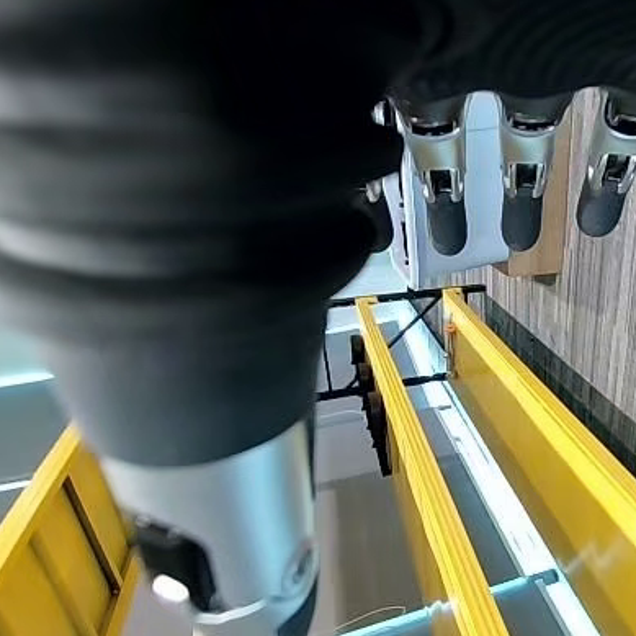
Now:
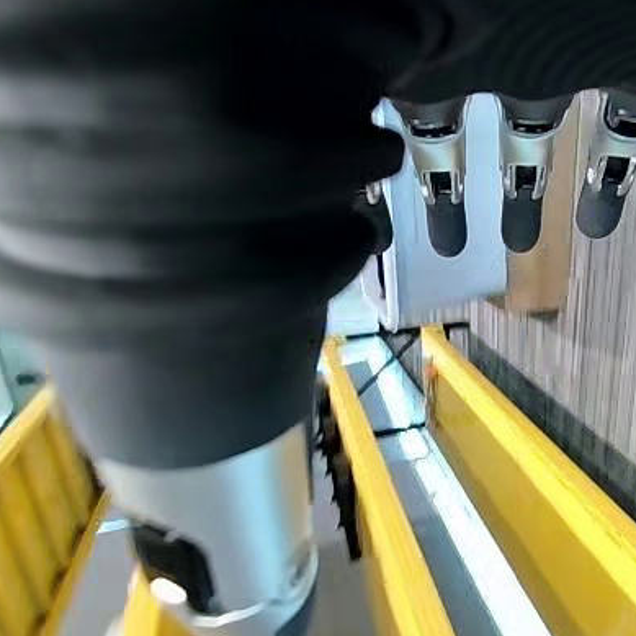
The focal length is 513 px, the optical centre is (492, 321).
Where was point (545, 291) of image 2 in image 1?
[544, 259]
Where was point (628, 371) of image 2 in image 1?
[607, 326]
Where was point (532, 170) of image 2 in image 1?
on the gripper
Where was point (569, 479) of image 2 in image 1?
[553, 408]
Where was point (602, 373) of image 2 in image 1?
[588, 328]
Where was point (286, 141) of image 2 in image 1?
on the gripper
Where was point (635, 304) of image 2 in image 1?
[612, 271]
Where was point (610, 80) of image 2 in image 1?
on the gripper
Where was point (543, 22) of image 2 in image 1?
on the gripper
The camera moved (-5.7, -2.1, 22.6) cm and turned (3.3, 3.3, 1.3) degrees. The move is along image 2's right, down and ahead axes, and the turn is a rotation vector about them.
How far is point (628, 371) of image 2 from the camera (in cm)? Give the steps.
Match in image 1: (607, 326)
Lens distortion: small
Without the rotation = (607, 326) rotated by (-3.3, -3.3, -1.3) degrees = (577, 353)
Disparity in x = 577 - 628 = -51 px
Pixels from centre = 577 - 492 = 85 px
Depth = (focal length * move right - pixels from centre * move ahead) / disparity = (513 * (-5.7) - 85 * 22.6) / (-51) = (-2924.1 - 1921) / (-51) = -4845.1 / (-51) = 95.0 cm
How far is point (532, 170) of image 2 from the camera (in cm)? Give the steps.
Match in image 1: it moves with the camera, so can't triangulate
Estimated depth: about 16.4 cm
